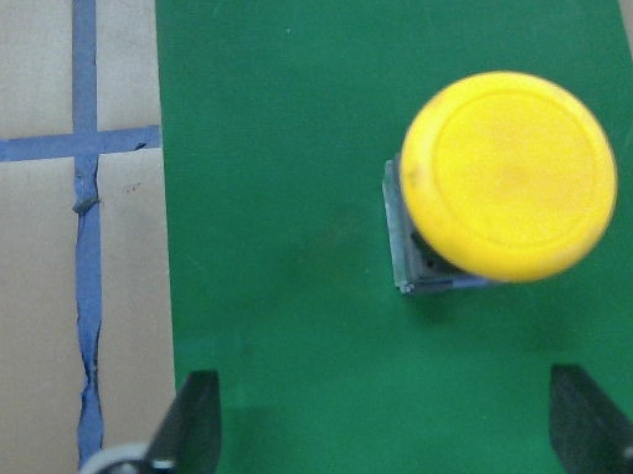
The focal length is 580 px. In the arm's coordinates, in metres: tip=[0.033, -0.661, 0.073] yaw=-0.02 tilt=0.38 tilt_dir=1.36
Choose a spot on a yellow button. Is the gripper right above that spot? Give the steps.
Yellow button: at (508, 181)
Spot straight below the gripper: (381, 383)
Gap right in the image ≈ 0.022 m
Gap up in the image ≈ 0.044 m
Image right, in the arm's axes = (cos(yaw), sin(yaw)) = (cos(-0.02), sin(-0.02)) = (1.000, -0.020)
Image up, in the arm's axes = (-sin(yaw), cos(yaw)) = (0.020, 1.000)
Move = gap right × image right + gap up × image up = 0.022 × (1.000, -0.020) + 0.044 × (0.020, 1.000) = (0.023, 0.044) m
New position = tip + move = (0.033, -0.661) + (0.023, 0.044) = (0.056, -0.617) m
Distance to move = √(0.023² + 0.044²) = 0.050 m
Lined up (within 0.02 m)? 0.050 ≥ 0.02, so no
